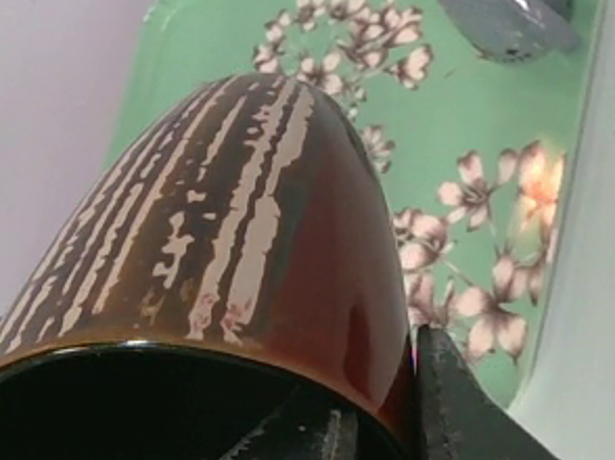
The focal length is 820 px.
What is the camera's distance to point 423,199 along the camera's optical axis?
0.525 m

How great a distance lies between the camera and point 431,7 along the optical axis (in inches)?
21.95

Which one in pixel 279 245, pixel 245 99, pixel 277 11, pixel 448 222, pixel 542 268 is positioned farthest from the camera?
pixel 277 11

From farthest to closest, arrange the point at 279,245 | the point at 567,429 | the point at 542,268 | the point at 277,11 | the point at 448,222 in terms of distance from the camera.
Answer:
the point at 277,11 > the point at 448,222 > the point at 542,268 > the point at 567,429 > the point at 279,245

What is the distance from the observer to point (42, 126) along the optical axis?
2.594 ft

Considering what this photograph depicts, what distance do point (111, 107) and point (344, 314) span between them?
0.760 metres

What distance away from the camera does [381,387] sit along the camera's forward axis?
0.361 ft

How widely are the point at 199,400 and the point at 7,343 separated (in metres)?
0.048

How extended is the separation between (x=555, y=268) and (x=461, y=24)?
15.2cm

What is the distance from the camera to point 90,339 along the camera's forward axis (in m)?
0.103

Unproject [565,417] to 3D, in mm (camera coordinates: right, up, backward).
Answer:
(141, -102, -432)

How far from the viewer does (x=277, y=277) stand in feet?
0.368

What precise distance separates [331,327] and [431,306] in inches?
15.76

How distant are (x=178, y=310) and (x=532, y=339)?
1.248 feet

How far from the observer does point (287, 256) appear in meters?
0.116

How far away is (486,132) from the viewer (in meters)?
0.505

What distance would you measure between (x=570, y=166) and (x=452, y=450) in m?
0.401

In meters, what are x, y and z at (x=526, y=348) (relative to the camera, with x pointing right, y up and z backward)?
(0.124, -0.067, -0.454)

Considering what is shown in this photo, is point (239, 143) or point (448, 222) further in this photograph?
point (448, 222)

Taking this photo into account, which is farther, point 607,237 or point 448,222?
point 448,222

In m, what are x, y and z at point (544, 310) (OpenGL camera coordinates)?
(0.135, -0.046, -0.451)

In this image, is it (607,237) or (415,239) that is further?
(415,239)

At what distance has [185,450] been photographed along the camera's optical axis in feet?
0.490
